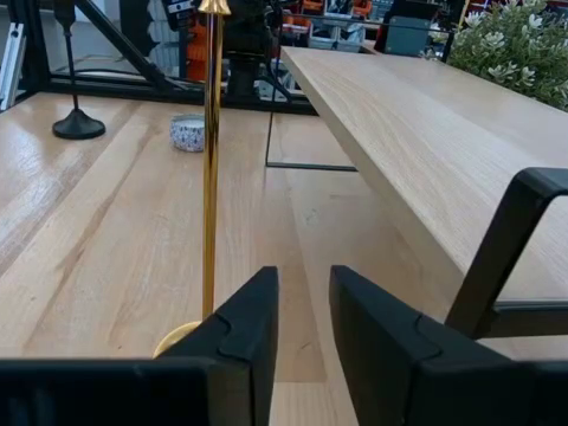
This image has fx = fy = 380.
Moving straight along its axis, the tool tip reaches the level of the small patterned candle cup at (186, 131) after 407 mm.
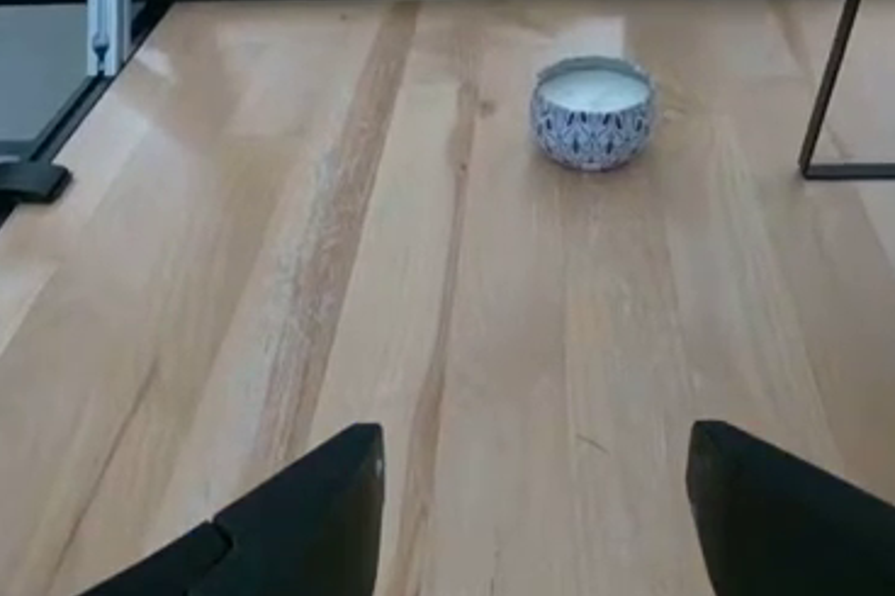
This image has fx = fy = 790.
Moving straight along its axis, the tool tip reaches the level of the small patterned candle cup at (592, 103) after 294 mm.
